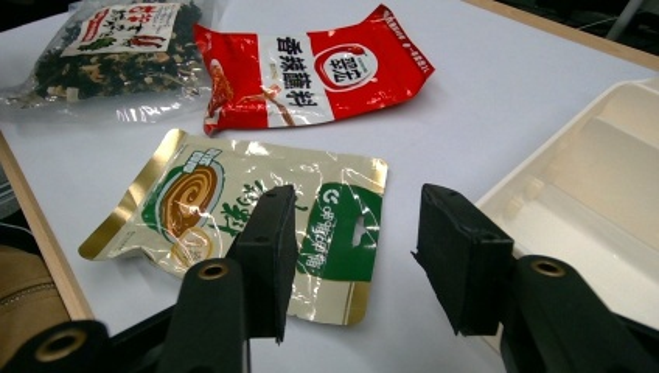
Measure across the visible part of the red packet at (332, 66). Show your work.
True size ≈ 19.6 cm
Edges: (214, 79), (424, 56)
Apparent size = √((424 - 214)² + (79 - 56)²) = 211 px
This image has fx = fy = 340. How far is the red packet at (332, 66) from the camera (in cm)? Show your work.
Depth = focal length × true size / apparent size = 340 × 19.6 / 211 = 31.6 cm
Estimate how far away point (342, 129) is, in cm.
29.4
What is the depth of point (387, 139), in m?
0.29
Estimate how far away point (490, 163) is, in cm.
26.6
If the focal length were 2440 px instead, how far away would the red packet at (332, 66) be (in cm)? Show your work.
Depth = focal length × true size / apparent size = 2440 × 19.6 / 211 = 226.7 cm
